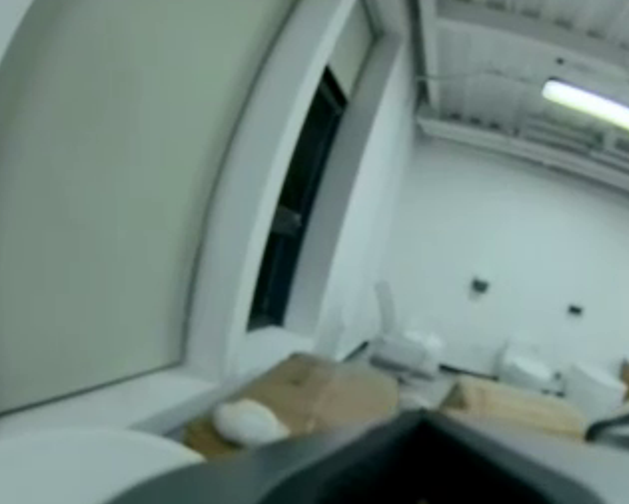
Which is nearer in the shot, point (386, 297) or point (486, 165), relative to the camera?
point (386, 297)

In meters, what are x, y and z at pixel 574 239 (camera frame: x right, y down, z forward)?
(2.771, -0.171, 2.454)

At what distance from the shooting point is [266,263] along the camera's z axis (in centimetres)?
188.9

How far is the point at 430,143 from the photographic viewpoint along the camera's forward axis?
3.173 meters

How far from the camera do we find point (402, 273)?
10.498 ft

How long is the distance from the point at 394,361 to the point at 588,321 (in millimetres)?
2534

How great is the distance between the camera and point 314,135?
1804 millimetres

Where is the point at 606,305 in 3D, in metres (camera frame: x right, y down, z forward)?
(3.137, 0.594, 2.246)

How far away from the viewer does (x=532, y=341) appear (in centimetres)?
258.1

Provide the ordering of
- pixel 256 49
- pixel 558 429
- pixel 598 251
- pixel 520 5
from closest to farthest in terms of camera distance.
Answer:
pixel 558 429 < pixel 256 49 < pixel 520 5 < pixel 598 251

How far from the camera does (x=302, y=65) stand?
1.084 metres

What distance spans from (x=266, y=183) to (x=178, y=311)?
559 millimetres

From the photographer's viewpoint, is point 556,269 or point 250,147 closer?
point 250,147

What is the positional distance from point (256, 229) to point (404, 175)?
2.504 metres

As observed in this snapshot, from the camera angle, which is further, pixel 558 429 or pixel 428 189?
pixel 428 189

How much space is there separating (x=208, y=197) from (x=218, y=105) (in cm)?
32.1

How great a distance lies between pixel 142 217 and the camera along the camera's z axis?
916 millimetres

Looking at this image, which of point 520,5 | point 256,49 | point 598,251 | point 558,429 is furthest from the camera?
point 598,251

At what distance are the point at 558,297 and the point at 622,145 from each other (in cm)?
178.4

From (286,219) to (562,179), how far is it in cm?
301.9

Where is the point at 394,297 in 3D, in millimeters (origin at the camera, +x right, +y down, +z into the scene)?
(861, 501, 3218)

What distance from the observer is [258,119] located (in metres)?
1.118

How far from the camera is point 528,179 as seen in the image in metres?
2.705
